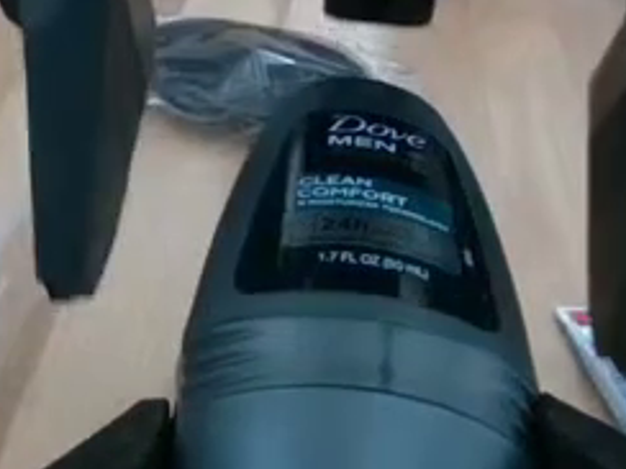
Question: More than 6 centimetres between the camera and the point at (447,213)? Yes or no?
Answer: Yes.

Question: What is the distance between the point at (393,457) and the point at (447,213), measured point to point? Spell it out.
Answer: Four centimetres.

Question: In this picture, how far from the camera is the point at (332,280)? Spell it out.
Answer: Eight centimetres.

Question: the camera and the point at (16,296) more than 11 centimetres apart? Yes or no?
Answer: Yes.

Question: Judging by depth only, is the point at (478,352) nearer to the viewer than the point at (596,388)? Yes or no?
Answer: Yes.

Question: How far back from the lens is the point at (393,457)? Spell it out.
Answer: Seven centimetres.

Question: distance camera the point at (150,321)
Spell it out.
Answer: Twenty-two centimetres.

